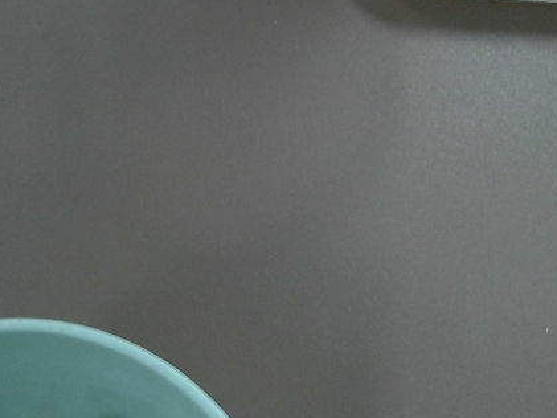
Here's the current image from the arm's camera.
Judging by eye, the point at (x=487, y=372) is 206 mm from the camera.
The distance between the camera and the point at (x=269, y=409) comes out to 200 mm.
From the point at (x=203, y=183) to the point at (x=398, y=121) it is 74 mm.
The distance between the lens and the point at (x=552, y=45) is 237 mm.
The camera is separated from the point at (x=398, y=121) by 227 mm.
